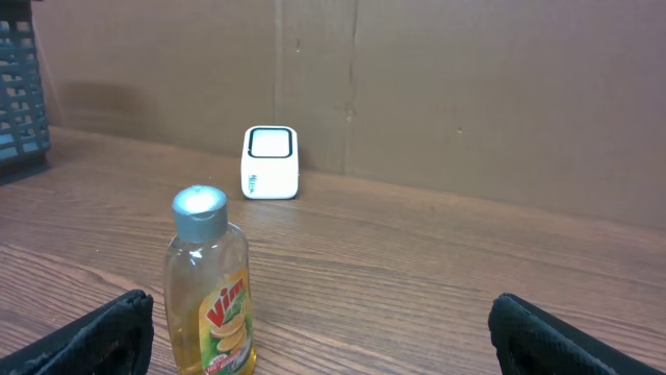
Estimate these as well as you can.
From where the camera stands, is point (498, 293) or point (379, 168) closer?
Point (498, 293).

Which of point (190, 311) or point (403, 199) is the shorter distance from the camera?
Point (190, 311).

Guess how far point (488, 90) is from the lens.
53.0cm.

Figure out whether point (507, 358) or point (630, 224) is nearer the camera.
Point (507, 358).

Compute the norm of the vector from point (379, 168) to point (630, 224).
41.6cm.

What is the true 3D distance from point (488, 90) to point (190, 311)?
51.7cm.

